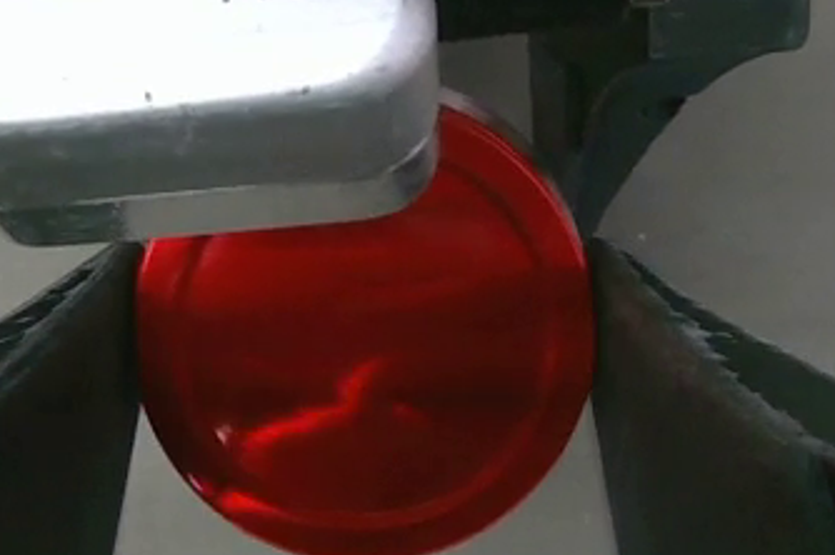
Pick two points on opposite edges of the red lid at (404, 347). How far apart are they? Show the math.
Actual size ≈ 6.2 cm
Endpoints: (169, 456), (584, 264)
Size in the image = sqrt((584 - 169)^2 + (456 - 264)^2) = 457 px
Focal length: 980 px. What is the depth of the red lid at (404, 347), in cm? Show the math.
Distance = focal length * actual size / size in the image = 980 * 6.2 / 457 = 13.3 cm
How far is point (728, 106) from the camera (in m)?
0.259
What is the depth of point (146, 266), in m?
0.133
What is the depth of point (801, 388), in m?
0.093
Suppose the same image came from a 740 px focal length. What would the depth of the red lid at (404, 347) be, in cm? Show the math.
Distance = focal length * actual size / size in the image = 740 * 6.2 / 457 = 10.0 cm
